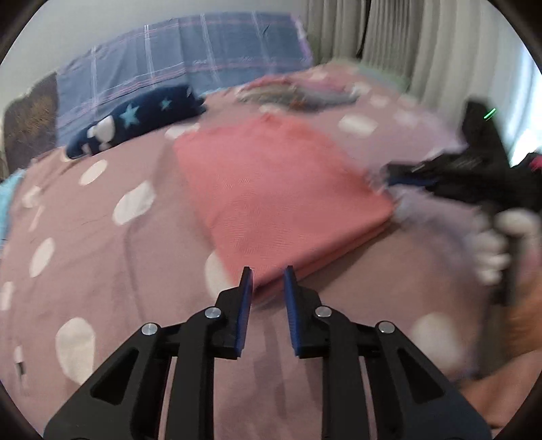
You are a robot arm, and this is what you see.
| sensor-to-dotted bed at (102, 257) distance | 16.7 cm. |
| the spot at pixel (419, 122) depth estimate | 38.1 cm. |
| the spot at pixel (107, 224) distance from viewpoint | 19.8 cm. |
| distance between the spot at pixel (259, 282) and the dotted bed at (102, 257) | 17.4 cm. |
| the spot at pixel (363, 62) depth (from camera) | 84.2 cm. |
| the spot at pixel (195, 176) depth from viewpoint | 22.0 cm. |
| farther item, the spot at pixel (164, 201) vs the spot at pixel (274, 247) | The spot at pixel (164, 201). |
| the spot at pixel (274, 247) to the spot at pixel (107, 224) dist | 20.6 cm. |
